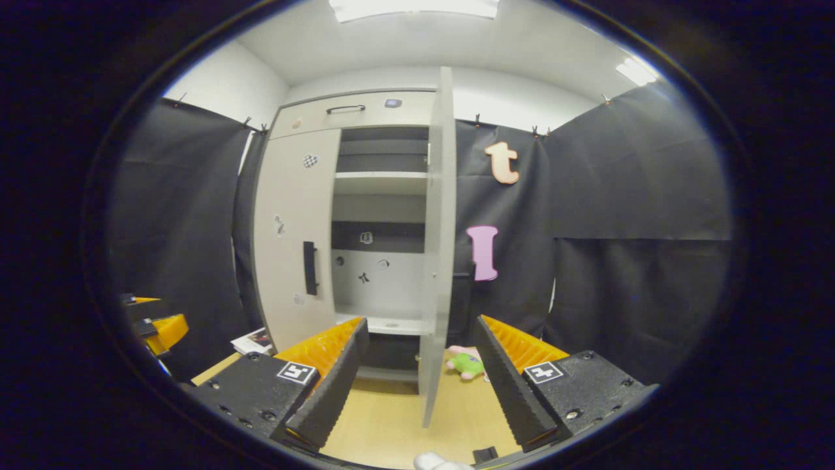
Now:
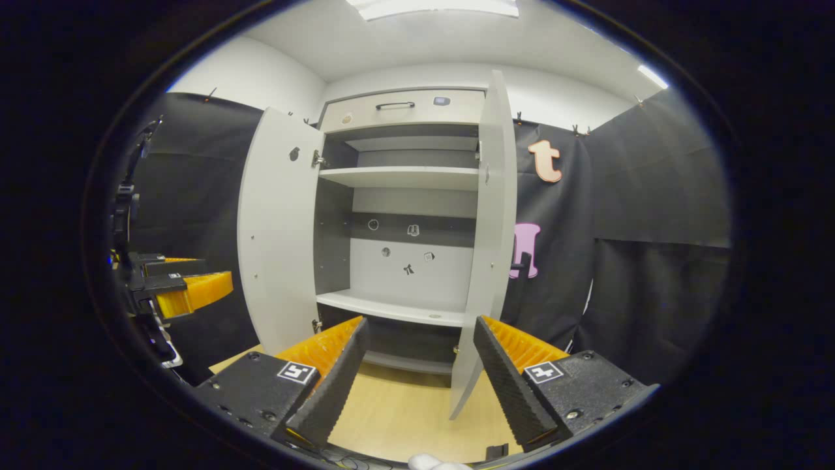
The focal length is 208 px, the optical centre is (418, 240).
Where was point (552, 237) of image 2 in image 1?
[511, 239]
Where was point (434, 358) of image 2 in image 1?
[396, 366]
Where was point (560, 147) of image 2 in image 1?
[518, 149]
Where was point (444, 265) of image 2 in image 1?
[399, 272]
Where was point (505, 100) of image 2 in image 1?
[449, 100]
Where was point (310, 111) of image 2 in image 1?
[268, 117]
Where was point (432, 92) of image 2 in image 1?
[384, 94]
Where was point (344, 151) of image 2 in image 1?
hidden
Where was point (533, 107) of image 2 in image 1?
[493, 109]
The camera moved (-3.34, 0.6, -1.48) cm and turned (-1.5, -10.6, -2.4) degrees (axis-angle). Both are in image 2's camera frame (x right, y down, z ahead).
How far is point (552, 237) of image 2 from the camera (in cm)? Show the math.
Same point in image 1: (511, 239)
Lens distortion: too large to triangulate
Estimated depth: about 90.5 cm
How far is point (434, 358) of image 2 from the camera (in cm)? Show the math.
Same point in image 1: (396, 366)
Lens distortion: too large to triangulate
Estimated depth: about 62.2 cm
